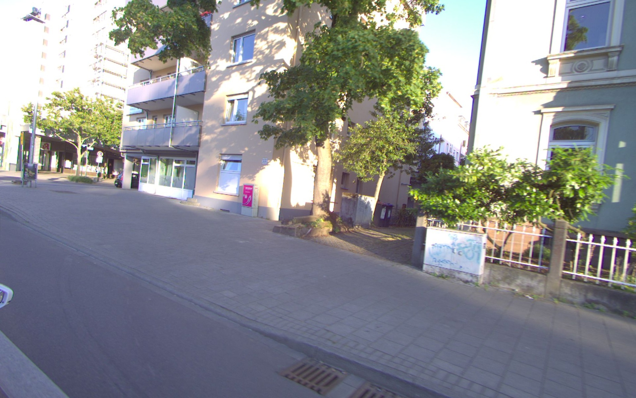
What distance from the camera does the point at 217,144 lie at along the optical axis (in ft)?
53.3

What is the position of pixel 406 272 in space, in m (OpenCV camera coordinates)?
(1.85, 1.31, 6.89)

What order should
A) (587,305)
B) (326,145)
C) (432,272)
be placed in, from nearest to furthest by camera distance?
(587,305), (432,272), (326,145)

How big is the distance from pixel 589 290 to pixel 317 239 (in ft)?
20.8

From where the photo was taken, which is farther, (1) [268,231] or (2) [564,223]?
(1) [268,231]

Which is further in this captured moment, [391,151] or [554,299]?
[391,151]

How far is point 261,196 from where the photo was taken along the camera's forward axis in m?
14.0

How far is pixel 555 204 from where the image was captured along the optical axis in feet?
21.6

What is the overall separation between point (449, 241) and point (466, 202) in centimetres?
152

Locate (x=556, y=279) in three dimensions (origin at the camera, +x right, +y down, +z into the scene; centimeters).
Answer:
(427, 125, 589)

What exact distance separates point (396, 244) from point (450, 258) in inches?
131

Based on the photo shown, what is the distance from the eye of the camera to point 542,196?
6.02 meters

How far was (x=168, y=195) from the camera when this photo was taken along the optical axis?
72.7 ft

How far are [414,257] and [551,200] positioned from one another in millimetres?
2857

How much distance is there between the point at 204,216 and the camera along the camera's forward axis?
12.5 metres

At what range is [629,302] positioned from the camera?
5278mm

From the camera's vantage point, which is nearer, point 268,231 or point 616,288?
point 616,288

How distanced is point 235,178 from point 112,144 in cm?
3003

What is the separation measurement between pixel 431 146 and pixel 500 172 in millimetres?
6930

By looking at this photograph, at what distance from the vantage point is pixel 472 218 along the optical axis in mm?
6721

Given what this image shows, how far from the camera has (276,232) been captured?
10.3m

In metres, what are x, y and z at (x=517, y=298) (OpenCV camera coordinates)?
(3.49, 1.54, 5.76)

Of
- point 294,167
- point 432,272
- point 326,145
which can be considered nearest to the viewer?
point 432,272
